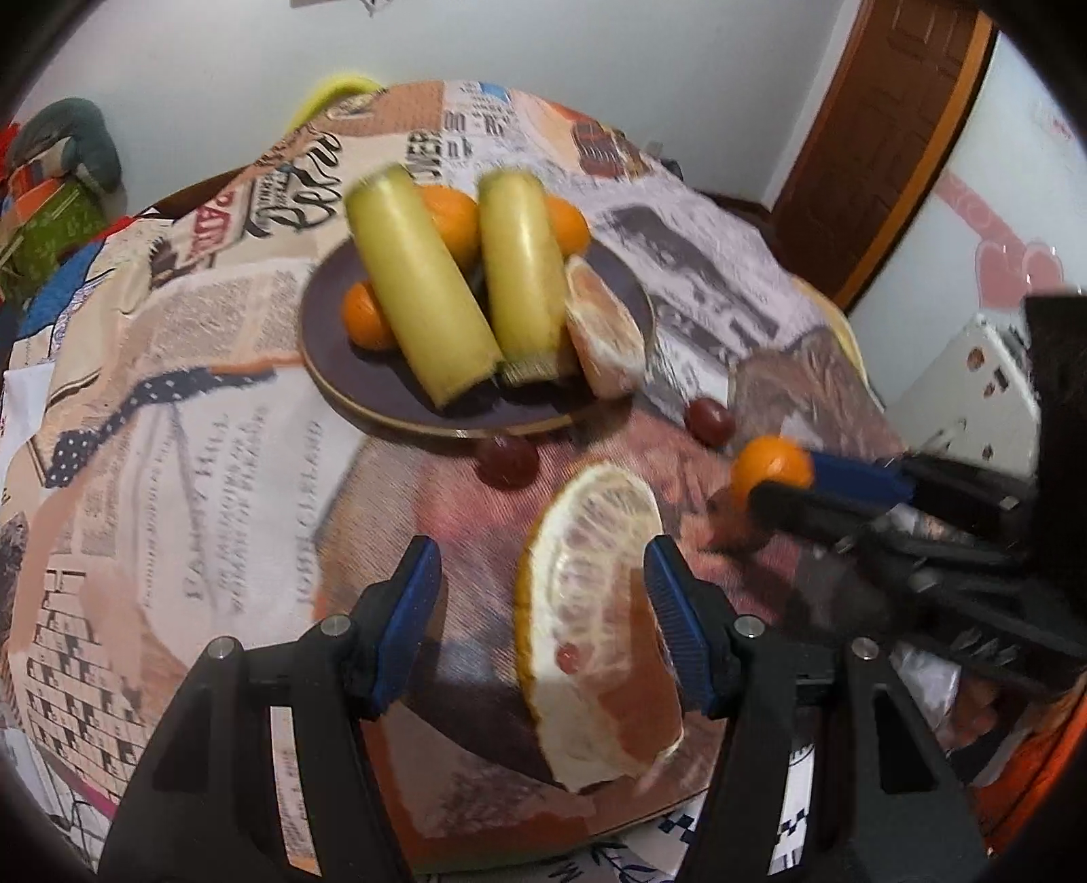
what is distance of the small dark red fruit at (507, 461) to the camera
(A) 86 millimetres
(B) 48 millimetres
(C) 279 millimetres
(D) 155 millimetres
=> D
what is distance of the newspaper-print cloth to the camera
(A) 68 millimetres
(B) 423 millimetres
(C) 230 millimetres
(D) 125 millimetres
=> D
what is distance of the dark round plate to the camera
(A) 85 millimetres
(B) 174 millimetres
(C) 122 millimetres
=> B
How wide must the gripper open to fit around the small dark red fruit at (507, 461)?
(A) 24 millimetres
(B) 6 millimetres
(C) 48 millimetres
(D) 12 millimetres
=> A
